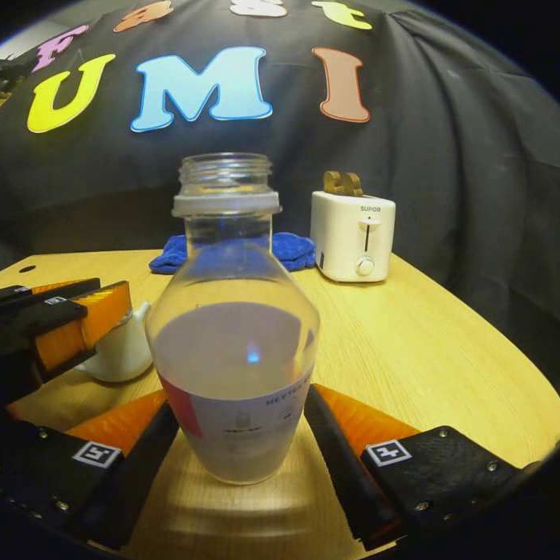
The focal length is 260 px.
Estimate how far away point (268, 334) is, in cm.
7.6
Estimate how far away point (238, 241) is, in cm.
7.5
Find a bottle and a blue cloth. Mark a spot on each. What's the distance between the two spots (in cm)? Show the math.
Bottle: at (231, 326), depth ≈ 7.5 cm
Blue cloth: at (292, 248), depth ≈ 49.0 cm
Difference across the image ≈ 13.4 cm
Depth difference = 49.0 − 7.5 = 41.5 cm
Total distance = √(difference across the image² + depth difference²) = √(13.4² + 41.5²) = 43.6 cm
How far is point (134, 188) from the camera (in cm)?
56.5
